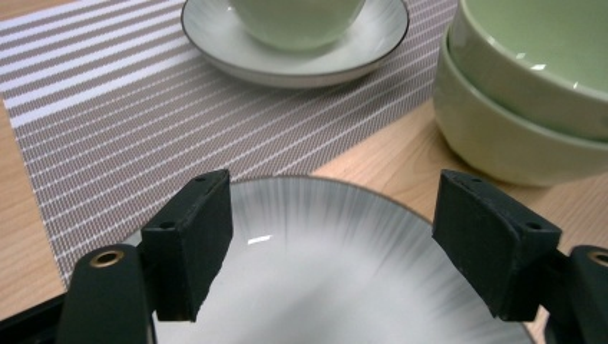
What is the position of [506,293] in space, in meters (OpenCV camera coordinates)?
(0.045, 0.027, 0.069)

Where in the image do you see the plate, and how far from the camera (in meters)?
[337, 251], 0.153 meters

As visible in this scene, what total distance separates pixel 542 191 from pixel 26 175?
32.2 centimetres

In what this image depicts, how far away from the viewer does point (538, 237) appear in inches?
2.55

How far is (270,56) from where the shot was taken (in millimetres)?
255

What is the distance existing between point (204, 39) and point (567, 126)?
0.788 feet

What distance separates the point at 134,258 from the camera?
64 millimetres

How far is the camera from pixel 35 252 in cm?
16.5

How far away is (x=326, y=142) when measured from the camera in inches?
8.32

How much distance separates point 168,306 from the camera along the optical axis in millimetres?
70

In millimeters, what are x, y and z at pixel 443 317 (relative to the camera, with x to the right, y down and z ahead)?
(59, 61, 131)

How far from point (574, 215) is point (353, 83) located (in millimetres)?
167

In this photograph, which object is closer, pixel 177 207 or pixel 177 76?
pixel 177 207

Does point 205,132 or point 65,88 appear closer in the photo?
point 205,132

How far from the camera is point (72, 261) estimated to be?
0.534ft

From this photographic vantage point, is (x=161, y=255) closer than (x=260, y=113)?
Yes

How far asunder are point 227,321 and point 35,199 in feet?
0.461

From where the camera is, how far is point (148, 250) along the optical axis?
67mm
